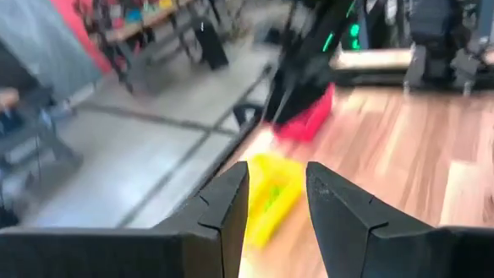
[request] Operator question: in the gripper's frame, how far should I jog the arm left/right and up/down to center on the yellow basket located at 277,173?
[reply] Move 1.1 inches to the right and 7.9 inches down.
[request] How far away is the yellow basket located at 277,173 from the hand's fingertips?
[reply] Looks like 16.2 inches.
